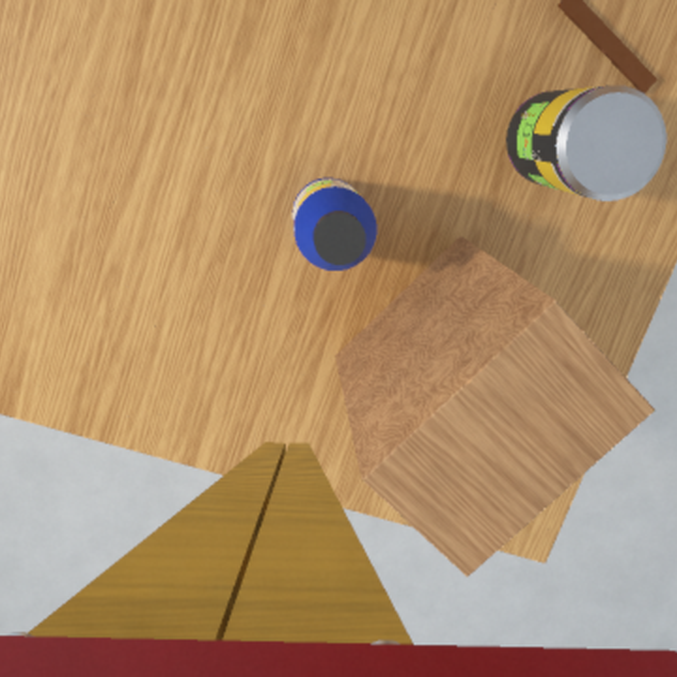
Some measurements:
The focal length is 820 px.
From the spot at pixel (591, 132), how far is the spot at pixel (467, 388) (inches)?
7.1
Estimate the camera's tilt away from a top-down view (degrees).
16
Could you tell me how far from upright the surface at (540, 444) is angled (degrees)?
90
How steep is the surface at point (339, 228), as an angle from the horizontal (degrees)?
0
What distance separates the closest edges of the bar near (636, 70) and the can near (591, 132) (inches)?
1.3
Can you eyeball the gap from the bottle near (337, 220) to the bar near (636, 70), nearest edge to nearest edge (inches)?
7.4
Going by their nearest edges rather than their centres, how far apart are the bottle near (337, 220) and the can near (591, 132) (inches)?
4.3
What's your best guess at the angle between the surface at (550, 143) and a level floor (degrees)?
89
